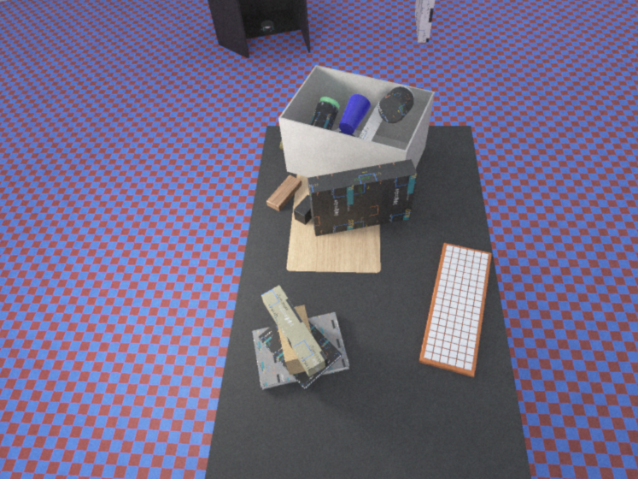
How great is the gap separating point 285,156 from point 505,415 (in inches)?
36.87

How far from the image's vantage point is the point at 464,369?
3.726 feet

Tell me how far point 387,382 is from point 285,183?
0.68 m

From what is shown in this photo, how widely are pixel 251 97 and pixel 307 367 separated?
211.1 centimetres

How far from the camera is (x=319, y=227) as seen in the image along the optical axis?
4.479 ft

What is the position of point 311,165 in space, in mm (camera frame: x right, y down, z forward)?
(-24, -228, 1477)

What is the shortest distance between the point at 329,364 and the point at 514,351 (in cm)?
100.9

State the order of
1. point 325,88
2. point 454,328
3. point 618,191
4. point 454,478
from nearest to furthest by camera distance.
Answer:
point 454,478 → point 454,328 → point 325,88 → point 618,191

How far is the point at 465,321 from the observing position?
1.20m

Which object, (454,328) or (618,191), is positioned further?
(618,191)

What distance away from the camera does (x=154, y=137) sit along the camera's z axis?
263.1 cm

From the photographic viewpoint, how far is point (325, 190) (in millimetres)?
1240

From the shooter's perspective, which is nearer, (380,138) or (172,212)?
(380,138)

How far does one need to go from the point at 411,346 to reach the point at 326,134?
616mm

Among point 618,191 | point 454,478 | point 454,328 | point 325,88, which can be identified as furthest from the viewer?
point 618,191

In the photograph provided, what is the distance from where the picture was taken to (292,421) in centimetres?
110.1

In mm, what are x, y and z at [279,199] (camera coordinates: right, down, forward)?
(-119, -121, 1454)

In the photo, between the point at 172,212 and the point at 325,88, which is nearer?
the point at 325,88

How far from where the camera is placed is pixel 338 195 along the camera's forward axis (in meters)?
1.27

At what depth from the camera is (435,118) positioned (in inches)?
102.11

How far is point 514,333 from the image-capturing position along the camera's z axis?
187.2 cm

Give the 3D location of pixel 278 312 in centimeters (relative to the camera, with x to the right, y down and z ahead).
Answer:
(-9.3, 16.5, 108.2)

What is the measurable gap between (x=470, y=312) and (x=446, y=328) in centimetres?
7.8
